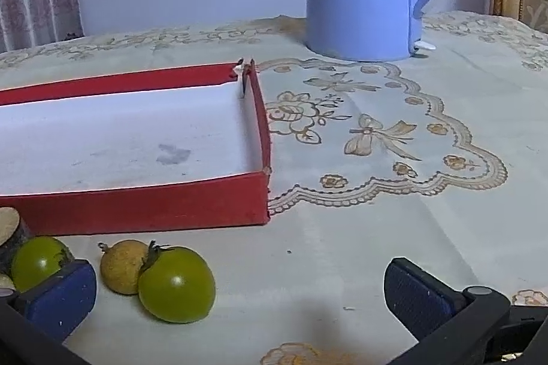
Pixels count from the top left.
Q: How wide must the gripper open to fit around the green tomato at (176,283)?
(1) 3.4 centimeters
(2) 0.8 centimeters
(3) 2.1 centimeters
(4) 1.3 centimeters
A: 1
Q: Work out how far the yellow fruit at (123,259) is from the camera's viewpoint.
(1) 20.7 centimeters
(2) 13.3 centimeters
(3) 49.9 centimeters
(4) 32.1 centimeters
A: 1
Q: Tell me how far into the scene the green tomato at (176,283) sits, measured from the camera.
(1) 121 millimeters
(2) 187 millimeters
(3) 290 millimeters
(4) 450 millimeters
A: 2
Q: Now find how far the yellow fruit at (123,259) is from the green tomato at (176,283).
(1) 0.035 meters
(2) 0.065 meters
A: 1
